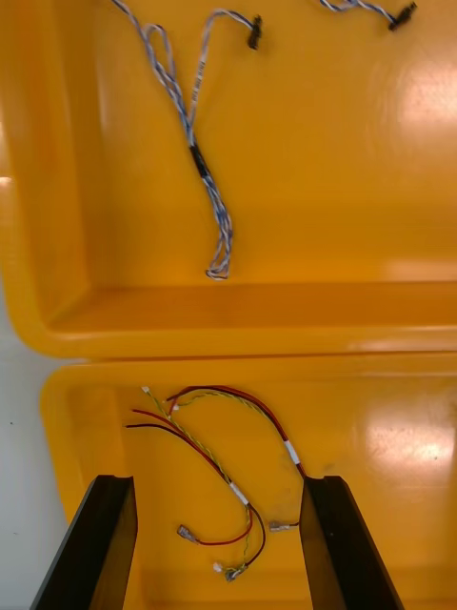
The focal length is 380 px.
1. Depth comparison between the spot at (15, 132) and the spot at (99, 139): which is farther?
(A) the spot at (15, 132) (B) the spot at (99, 139)
B
2. Of the spot at (402, 573) and the spot at (65, 138), which has the smaller depth?
(A) the spot at (65, 138) (B) the spot at (402, 573)
A
3. Range to the spot at (49, 244)?
(A) 19.9 centimeters (B) 5.9 centimeters (C) 10.8 centimeters (D) 36.6 centimeters
A
4. Looking at this photo, what's the depth of the spot at (89, 91)?
(A) 21.3 centimeters (B) 35.7 centimeters
A
5. Camera-to-spot at (394, 236) range?
(A) 41.5 centimeters (B) 24.0 centimeters (C) 71.9 centimeters (D) 13.9 centimeters
B
